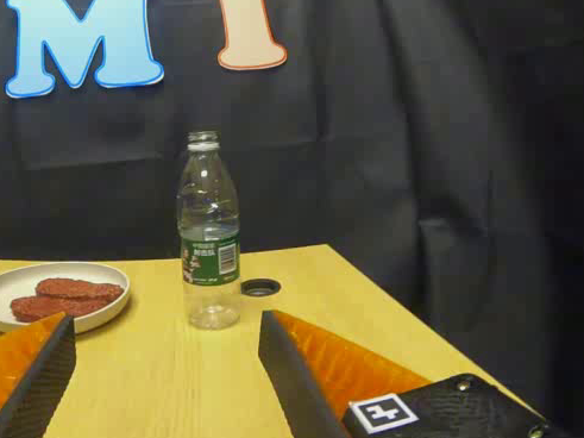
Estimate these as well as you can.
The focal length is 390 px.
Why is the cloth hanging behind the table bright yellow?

The cloth behind the table is actually black, not yellow.

What's the spatial distance between the surface at (x=337, y=387) and the wooden table at (x=164, y=436)?

The distance is about 19.0 centimeters.

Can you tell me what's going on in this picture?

A gripper with orange-lined fingers reaches over a light wooden table holding a clear bottle and a plate of reddish-brown pieces, in front of a black cloth backdrop with big letters on it.

What is the Euclidean distance between the surface at (x=296, y=208) and the dark cap at (x=259, y=287)?

38.2 centimeters or so.

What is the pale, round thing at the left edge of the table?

A plate with reddish-brown food-like pieces

